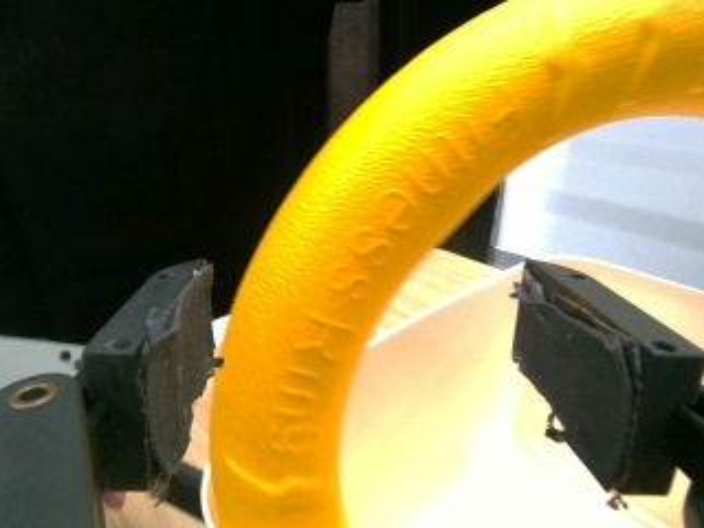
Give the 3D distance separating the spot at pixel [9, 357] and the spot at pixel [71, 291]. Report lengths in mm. 999 mm
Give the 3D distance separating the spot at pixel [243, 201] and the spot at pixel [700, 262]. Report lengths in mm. 1351 mm
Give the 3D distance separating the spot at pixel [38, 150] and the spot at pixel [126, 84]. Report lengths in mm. 223 mm
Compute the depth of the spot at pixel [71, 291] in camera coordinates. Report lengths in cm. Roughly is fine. 104 cm
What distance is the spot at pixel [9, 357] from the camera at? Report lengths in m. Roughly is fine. 0.18 m
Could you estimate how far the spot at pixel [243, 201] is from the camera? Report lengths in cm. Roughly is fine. 128 cm
